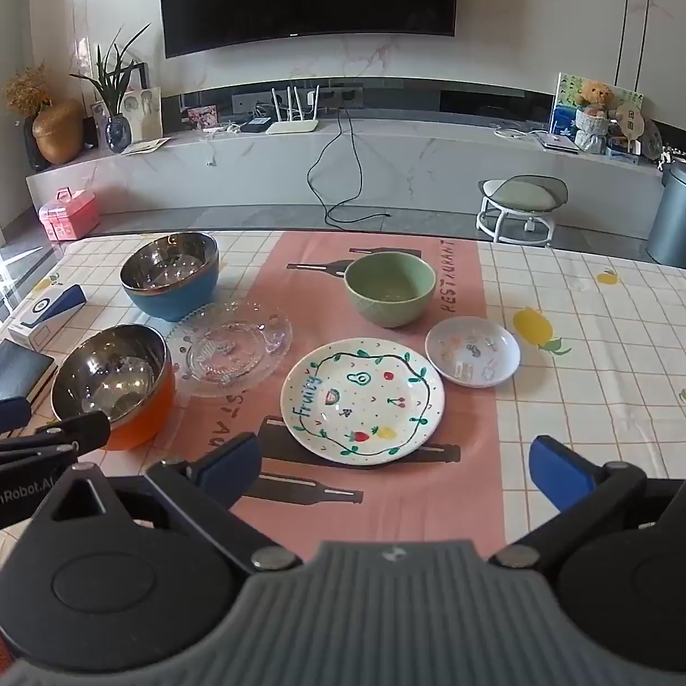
Input: the white painted plate seen at column 362, row 401 how wide
Measure in cm.
Output: 14.6 cm
Input: Could you figure out which of the white painted plate seen at column 362, row 401 and the green bowl is farther away?
Output: the green bowl
